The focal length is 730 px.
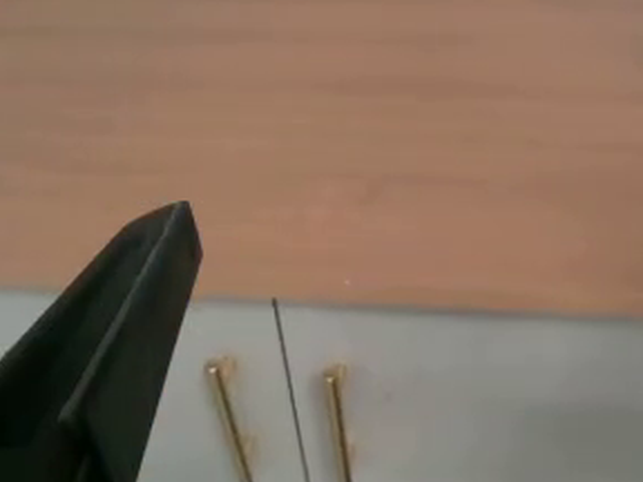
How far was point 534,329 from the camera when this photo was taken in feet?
1.49

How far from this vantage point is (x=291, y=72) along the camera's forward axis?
67.0 centimetres

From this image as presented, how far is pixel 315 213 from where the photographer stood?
1.618 feet

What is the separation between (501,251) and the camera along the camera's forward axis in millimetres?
447

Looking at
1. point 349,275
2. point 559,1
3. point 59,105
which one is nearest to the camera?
point 349,275

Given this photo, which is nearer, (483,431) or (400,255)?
(400,255)

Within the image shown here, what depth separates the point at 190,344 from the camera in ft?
1.68

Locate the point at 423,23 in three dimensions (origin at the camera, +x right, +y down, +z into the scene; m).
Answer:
(0.105, -0.225, 0.751)

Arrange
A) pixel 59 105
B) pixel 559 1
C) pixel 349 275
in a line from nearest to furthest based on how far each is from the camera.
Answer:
1. pixel 349 275
2. pixel 59 105
3. pixel 559 1

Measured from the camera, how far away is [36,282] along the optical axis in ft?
1.53

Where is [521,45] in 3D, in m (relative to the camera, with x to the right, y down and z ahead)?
(0.195, -0.192, 0.698)

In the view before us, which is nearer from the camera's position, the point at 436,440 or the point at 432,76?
the point at 436,440

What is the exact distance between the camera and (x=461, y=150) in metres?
0.55

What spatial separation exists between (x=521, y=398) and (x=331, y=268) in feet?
0.58

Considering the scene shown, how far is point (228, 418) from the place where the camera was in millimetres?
519

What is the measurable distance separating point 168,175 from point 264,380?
16.3 cm

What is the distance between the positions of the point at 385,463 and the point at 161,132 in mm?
319

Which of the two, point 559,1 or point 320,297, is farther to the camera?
point 559,1

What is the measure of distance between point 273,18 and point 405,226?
0.39 meters

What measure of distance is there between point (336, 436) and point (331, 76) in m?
0.32

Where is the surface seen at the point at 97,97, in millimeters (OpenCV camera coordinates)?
(-190, -123, 653)

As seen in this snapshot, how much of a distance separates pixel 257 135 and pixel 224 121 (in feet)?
0.12

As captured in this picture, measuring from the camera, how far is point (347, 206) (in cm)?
49.6
